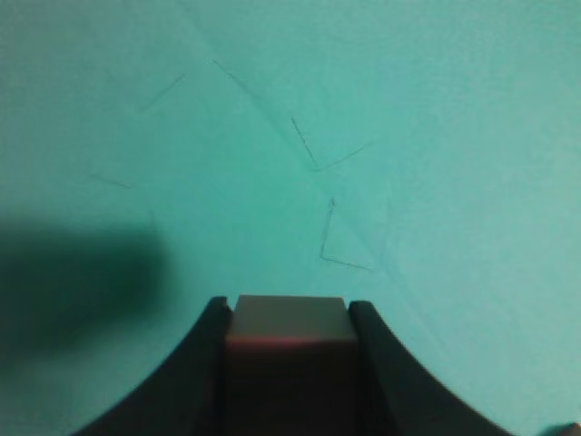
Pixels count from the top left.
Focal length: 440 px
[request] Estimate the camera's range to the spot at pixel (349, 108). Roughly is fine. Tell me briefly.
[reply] It's roughly 23 centimeters from the lens.
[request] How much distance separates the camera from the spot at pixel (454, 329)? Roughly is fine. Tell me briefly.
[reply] 23 centimeters, roughly.
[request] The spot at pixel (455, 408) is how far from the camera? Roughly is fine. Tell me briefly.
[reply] That's 7 centimeters.
